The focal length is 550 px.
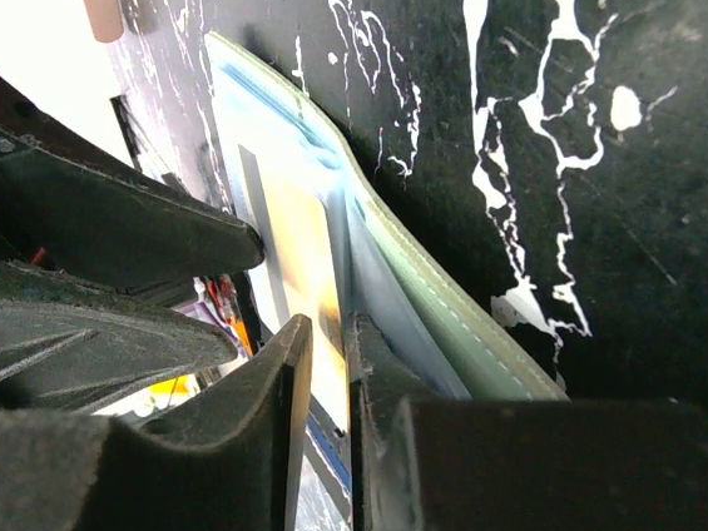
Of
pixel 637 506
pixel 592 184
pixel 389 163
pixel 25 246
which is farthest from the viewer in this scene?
pixel 25 246

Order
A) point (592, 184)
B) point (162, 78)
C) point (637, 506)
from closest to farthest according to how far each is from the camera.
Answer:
point (637, 506), point (592, 184), point (162, 78)

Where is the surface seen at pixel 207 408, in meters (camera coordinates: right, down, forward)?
(-0.022, 0.021, 0.080)

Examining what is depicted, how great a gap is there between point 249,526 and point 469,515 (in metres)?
0.04

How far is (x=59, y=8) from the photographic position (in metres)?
0.53

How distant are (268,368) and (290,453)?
0.02 m

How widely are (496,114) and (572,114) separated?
14 mm

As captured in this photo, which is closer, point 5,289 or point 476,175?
point 476,175

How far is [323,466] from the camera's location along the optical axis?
0.961ft

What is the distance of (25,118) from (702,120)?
0.17 m

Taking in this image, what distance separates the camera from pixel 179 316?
0.14 meters

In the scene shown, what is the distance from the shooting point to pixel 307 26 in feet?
0.40

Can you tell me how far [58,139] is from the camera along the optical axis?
0.16 m

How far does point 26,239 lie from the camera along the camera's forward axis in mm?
180

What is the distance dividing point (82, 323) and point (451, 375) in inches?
3.58

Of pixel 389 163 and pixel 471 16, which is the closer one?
pixel 471 16

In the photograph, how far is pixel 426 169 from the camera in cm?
10.0

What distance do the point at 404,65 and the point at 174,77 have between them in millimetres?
217

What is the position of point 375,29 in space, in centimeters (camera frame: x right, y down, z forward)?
(0.4, -4.3, 9.8)

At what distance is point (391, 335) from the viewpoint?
121 millimetres

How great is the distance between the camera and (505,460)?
0.105ft

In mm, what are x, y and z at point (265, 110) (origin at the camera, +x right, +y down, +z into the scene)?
(-23, -41, 142)

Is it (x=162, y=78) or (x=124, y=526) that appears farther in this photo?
(x=162, y=78)
